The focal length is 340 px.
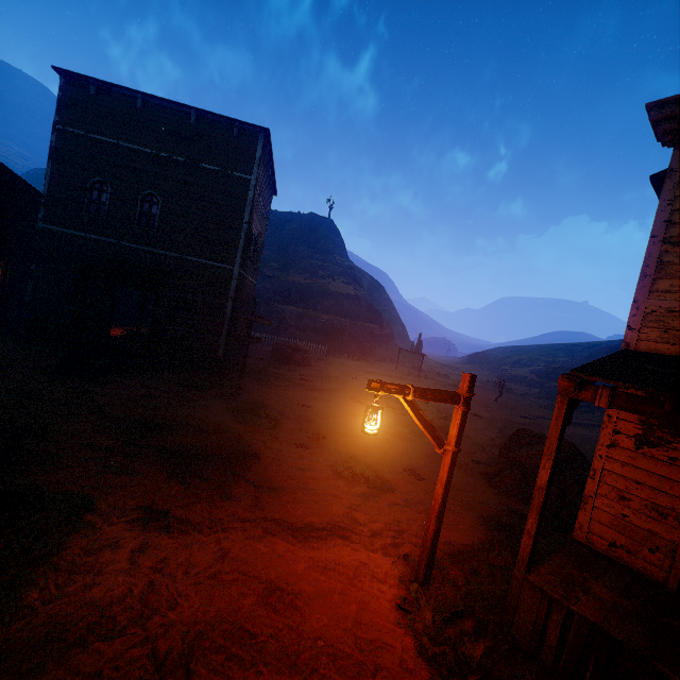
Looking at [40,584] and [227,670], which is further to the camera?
[40,584]

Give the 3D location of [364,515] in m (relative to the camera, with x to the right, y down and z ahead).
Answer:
(0.51, 3.57, 6.91)

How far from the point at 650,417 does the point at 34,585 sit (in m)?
7.22

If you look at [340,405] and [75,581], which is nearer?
[75,581]

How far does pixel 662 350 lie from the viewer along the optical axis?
5.17 metres

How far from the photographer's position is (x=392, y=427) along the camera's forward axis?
13383 millimetres

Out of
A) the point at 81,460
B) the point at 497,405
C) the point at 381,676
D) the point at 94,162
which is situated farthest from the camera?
the point at 497,405

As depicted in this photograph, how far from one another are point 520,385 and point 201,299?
36336 millimetres

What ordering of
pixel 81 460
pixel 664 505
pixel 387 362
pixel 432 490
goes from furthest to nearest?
pixel 387 362 > pixel 432 490 > pixel 81 460 > pixel 664 505

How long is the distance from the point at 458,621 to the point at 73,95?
2048 cm

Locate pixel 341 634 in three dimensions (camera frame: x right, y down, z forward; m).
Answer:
(0.02, 3.62, 4.18)

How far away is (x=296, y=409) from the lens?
43.8ft

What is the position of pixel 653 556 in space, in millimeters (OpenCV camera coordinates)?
(4588, 3160, 4969)

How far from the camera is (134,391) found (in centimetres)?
1133

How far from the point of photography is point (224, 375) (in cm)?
1588

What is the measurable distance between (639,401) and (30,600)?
7.10m

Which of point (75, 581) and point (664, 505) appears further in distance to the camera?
point (664, 505)

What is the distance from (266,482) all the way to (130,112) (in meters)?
15.9

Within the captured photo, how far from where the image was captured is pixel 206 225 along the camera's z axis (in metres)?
14.9

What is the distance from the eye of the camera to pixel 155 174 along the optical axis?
1441cm

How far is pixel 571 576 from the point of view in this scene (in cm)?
464

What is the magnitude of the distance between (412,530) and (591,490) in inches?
126

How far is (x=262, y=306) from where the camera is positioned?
3428 centimetres
